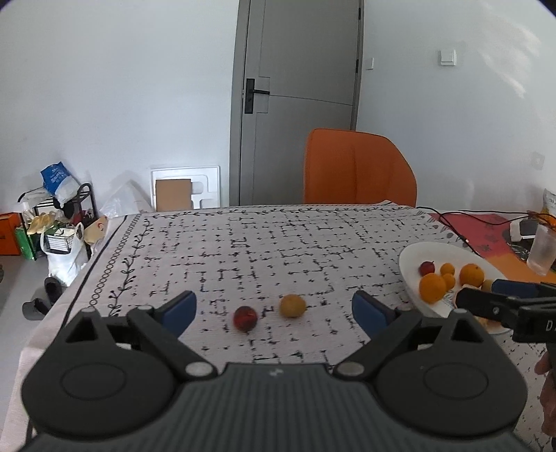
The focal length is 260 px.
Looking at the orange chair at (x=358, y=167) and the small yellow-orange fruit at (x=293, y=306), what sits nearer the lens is the small yellow-orange fruit.
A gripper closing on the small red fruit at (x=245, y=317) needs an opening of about 2.5 centimetres.
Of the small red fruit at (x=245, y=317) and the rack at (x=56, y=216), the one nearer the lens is the small red fruit.
